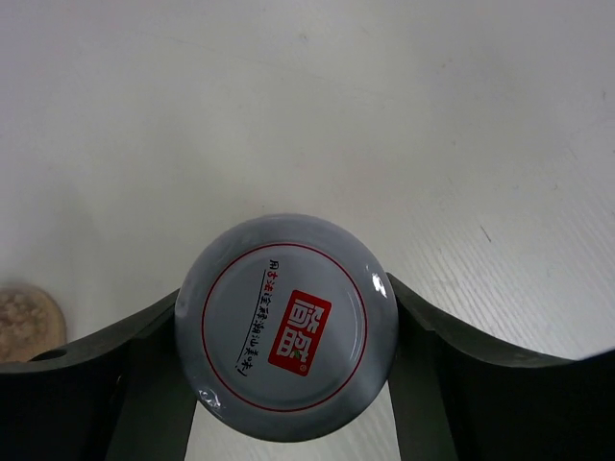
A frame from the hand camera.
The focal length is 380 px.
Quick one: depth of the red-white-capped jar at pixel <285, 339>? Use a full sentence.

The red-white-capped jar at pixel <285, 339> sits 96 millimetres from the camera.

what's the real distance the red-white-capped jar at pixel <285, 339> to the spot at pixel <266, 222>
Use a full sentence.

Taking depth into account, the red-white-capped jar at pixel <285, 339> and the spot at pixel <266, 222> are 31 millimetres apart.

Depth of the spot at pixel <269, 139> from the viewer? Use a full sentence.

The camera sees the spot at pixel <269, 139> at a depth of 214 millimetres.

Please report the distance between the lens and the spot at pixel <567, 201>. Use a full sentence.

The picture puts the spot at pixel <567, 201> at a depth of 195 millimetres.

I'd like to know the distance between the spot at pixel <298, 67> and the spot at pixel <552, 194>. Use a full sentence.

Between the spot at pixel <298, 67> and the spot at pixel <552, 194>, the distance is 154 millimetres.

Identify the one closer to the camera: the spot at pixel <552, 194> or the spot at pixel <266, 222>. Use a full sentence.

Weighing the spot at pixel <552, 194> against the spot at pixel <266, 222> for camera distance, the nearer is the spot at pixel <266, 222>.

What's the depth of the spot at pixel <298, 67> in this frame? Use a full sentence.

Seen from the camera, the spot at pixel <298, 67> lies at a depth of 217 millimetres.

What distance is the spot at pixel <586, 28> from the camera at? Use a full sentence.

The camera depth at the spot at pixel <586, 28> is 204 millimetres.

